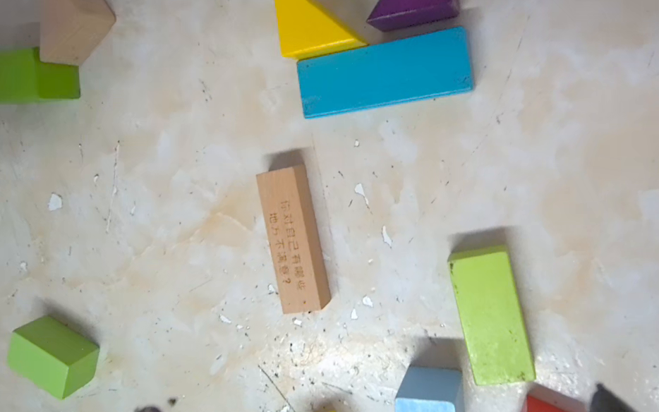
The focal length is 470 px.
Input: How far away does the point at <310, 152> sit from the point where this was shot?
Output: About 10.8 inches.
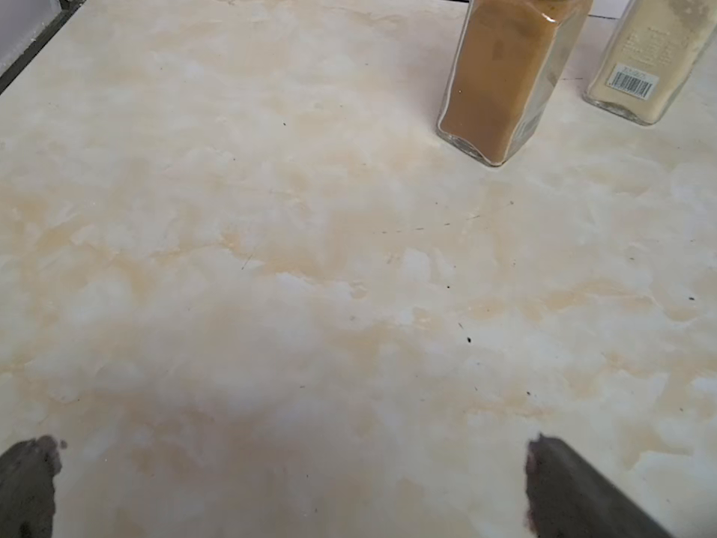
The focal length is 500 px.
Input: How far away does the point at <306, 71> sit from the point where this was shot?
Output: About 11.8 inches.
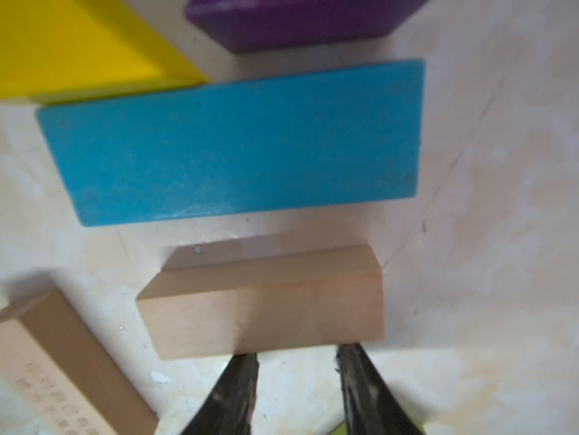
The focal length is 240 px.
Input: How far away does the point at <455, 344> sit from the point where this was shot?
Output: About 3.7 inches.
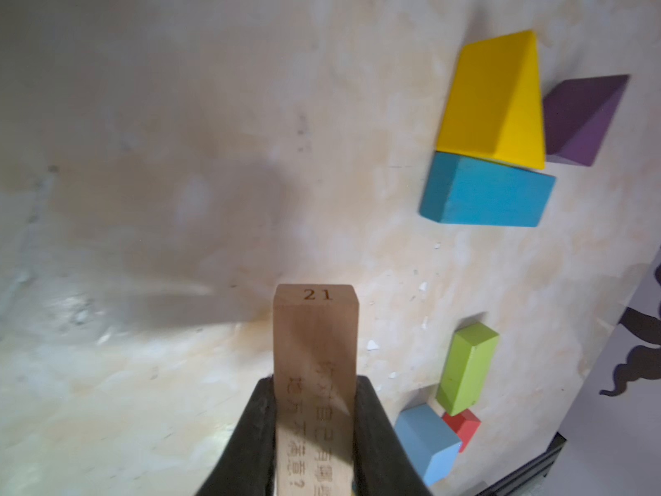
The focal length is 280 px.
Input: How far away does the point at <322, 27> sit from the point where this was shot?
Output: About 3.5 inches.
